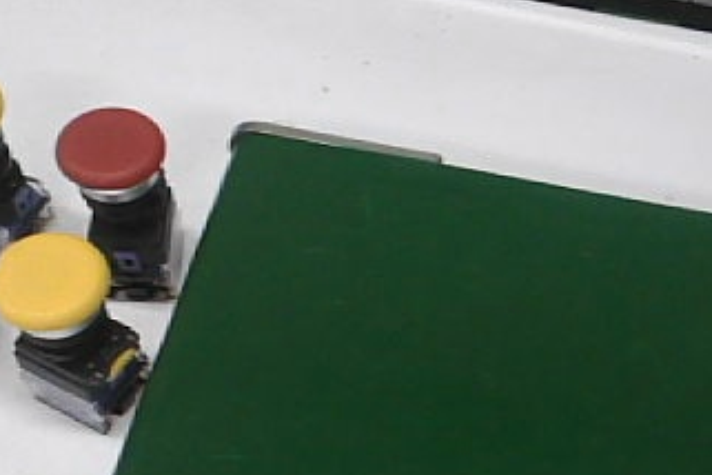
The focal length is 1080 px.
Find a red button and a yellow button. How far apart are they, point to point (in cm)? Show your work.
Red button: at (114, 145), depth ~ 38.8 cm
Yellow button: at (52, 278), depth ~ 35.6 cm
Offset across the image ~ 5.0 cm
Depth offset = 38.8 - 35.6 = 3.2 cm
Straight-line distance = sqrt(offset across the image**2 + depth offset**2) = sqrt(5.0**2 + 3.2**2) = 5.9 cm
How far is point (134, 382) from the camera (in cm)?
40.8
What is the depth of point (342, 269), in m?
0.376
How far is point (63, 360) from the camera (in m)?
0.377
